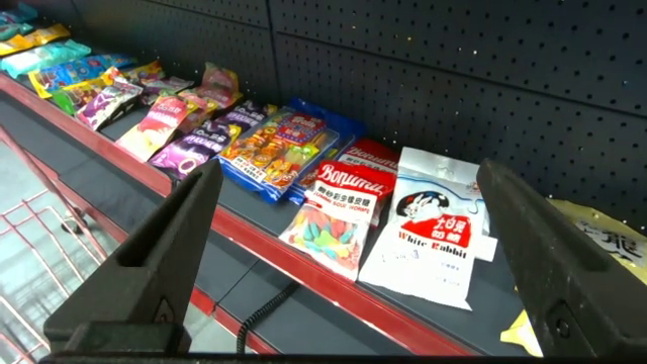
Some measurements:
Question: How far away from the viewer does the white bag at <430, 238> sit in millimeters? Format: JSON
Answer: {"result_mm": 443}

Question: Q: distance between pixel <336, 172> and the white bag at <430, 238> in millimeters? Format: JSON
Answer: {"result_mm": 173}

Question: Next: pixel <434, 79> or pixel <558, 16>, which is closer to the camera? Format: JSON
Answer: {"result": "pixel <558, 16>"}

Question: Where along the depth axis is pixel <90, 237>, counting from the camera in millimeters? Format: JSON
Answer: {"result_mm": 1110}

Question: distance camera pixel <367, 222>
I need it in millimeters. Format: JSON
Answer: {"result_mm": 467}

Question: Estimate depth: pixel <336, 172>. I need it in millimeters. Format: JSON
Answer: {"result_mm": 528}

Question: distance from camera to pixel <463, 119> in millimeters? Format: JSON
Answer: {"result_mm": 542}

